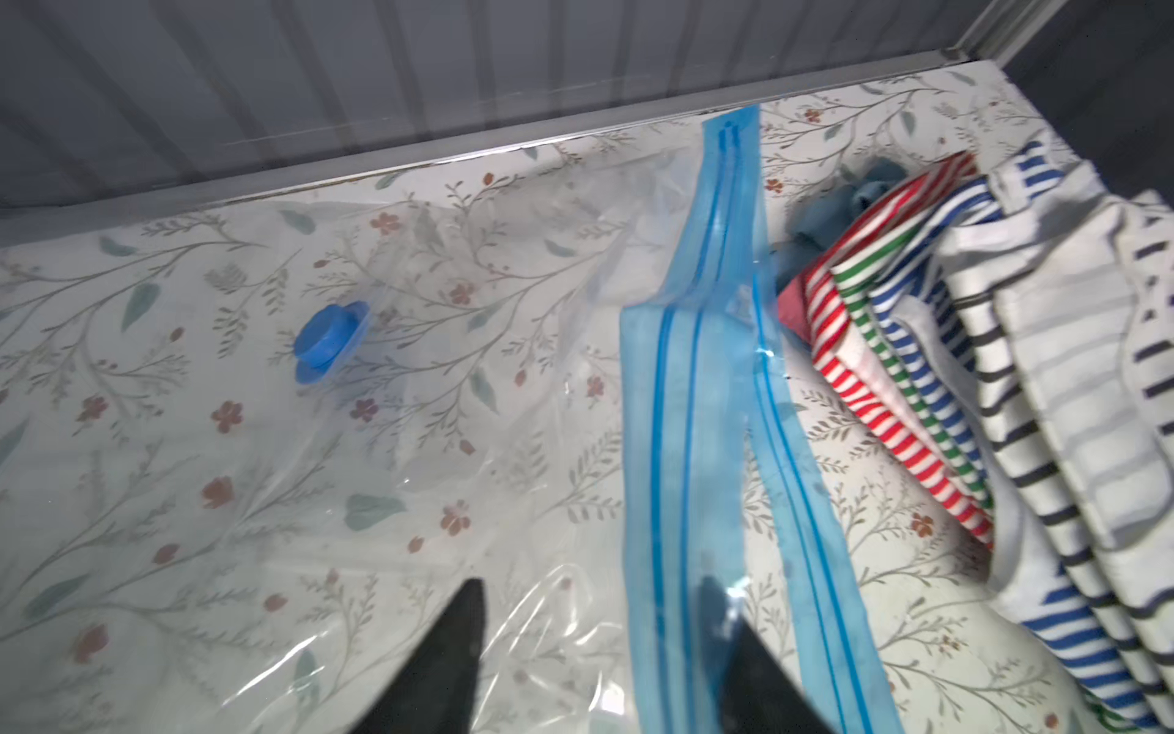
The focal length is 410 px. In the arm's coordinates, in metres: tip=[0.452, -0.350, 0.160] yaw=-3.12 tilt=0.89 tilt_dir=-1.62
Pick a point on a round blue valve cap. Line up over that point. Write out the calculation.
Round blue valve cap: at (328, 340)
Going straight down, the gripper lands at: (563, 576)
Error right in the picture ≈ -0.132 m
Error up in the picture ≈ 0.110 m
Picture right, in the arm's axes = (cos(yaw), sin(yaw)) = (cos(-3.12), sin(-3.12)) = (-1.000, -0.022)
Picture up, in the arm's axes = (-sin(yaw), cos(yaw)) = (0.022, -1.000)
Move = error right × picture right + error up × picture up = -0.132 × (-1.000, -0.022) + 0.110 × (0.022, -1.000) = (0.134, -0.107) m
Target = tip + move = (0.452, -0.350) + (0.134, -0.107) = (0.586, -0.457) m
Distance to move = √(0.134² + (-0.107)²) = 0.171 m
Already lined up (within 0.02 m)? 0.171 ≥ 0.02, so no
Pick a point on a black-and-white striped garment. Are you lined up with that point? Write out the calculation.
Black-and-white striped garment: at (988, 255)
Going straight down, the gripper lands at: (563, 576)
Error right in the picture ≈ 0.218 m
Error up in the picture ≈ 0.145 m
Picture right, in the arm's axes = (cos(yaw), sin(yaw)) = (cos(-3.12), sin(-3.12)) = (-1.000, -0.022)
Picture up, in the arm's axes = (-sin(yaw), cos(yaw)) = (0.022, -1.000)
Move = error right × picture right + error up × picture up = 0.218 × (-1.000, -0.022) + 0.145 × (0.022, -1.000) = (-0.215, -0.150) m
Target = tip + move = (0.452, -0.350) + (-0.215, -0.150) = (0.237, -0.500) m
Distance to move = √((-0.215)² + (-0.150)²) = 0.262 m
Lined up (within 0.02 m)? 0.262 ≥ 0.02, so no
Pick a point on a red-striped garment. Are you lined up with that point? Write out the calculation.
Red-striped garment: at (939, 179)
Going straight down, the gripper lands at: (563, 576)
Error right in the picture ≈ 0.242 m
Error up in the picture ≈ 0.224 m
Picture right, in the arm's axes = (cos(yaw), sin(yaw)) = (cos(-3.12), sin(-3.12)) = (-1.000, -0.022)
Picture up, in the arm's axes = (-sin(yaw), cos(yaw)) = (0.022, -1.000)
Move = error right × picture right + error up × picture up = 0.242 × (-1.000, -0.022) + 0.224 × (0.022, -1.000) = (-0.237, -0.229) m
Target = tip + move = (0.452, -0.350) + (-0.237, -0.229) = (0.215, -0.579) m
Distance to move = √((-0.237)² + (-0.229)²) = 0.330 m
Lined up (within 0.02 m)? 0.330 ≥ 0.02, so no
